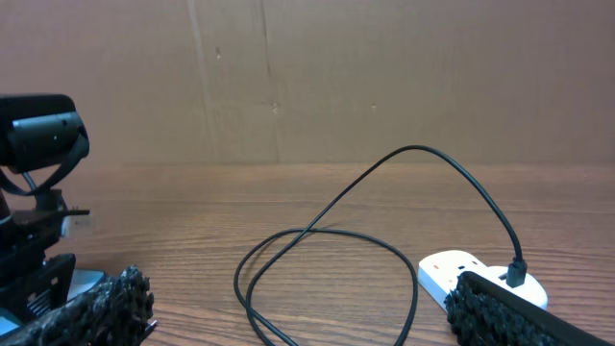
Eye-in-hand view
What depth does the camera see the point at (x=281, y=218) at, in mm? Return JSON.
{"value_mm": 465}
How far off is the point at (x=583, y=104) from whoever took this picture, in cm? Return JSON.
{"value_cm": 51.4}
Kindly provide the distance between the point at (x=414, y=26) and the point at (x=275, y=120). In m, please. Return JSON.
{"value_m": 0.297}
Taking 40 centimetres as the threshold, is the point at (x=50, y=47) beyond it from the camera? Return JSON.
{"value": true}
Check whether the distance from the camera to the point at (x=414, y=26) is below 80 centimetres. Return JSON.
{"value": true}
